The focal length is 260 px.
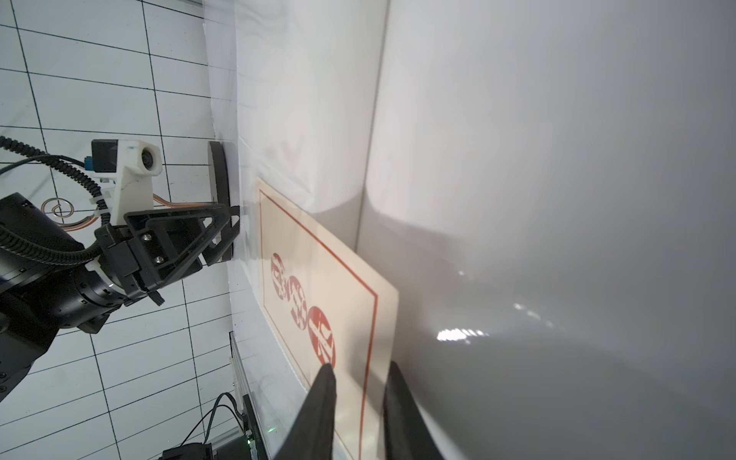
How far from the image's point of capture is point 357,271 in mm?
89

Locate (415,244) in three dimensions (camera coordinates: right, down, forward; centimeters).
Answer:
(1.9, 0.4, 8.3)

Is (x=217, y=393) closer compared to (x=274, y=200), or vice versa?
(x=274, y=200)

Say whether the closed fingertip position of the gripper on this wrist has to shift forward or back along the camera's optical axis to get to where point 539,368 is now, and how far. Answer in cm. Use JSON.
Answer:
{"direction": "back", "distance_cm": 3.7}

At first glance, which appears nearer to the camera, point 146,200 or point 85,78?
point 146,200

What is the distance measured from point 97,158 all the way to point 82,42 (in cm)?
40.5

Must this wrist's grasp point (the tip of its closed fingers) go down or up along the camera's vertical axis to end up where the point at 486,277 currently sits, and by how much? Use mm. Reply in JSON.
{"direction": "up", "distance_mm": 39}

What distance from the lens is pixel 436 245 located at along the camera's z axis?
76 millimetres

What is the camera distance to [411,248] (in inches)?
3.34

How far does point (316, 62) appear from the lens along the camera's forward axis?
0.085 m

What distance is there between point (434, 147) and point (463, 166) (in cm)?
1.0

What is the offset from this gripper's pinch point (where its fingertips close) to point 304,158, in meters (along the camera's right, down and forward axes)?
(-0.022, -0.077, 0.009)

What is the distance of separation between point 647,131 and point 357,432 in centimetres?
11.4

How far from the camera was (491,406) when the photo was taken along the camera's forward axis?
6.9cm

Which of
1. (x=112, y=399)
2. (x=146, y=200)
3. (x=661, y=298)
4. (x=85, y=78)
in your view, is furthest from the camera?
(x=112, y=399)

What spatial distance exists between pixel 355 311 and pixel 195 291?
0.668 metres

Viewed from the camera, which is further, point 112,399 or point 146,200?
point 112,399

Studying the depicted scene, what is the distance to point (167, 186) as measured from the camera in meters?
0.562

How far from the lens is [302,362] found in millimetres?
136

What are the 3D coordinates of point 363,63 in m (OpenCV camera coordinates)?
(0.002, -0.049, 0.081)

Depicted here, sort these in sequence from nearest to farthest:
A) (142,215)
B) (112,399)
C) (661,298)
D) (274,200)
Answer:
1. (661,298)
2. (274,200)
3. (142,215)
4. (112,399)

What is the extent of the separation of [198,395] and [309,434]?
31.74 inches

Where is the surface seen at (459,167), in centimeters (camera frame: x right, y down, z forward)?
(2.6, -1.5, 6.6)

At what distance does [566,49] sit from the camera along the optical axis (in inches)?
1.85

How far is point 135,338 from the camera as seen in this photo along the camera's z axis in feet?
1.876

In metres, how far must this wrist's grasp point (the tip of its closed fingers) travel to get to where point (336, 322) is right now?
0.020

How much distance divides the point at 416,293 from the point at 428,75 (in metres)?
0.061
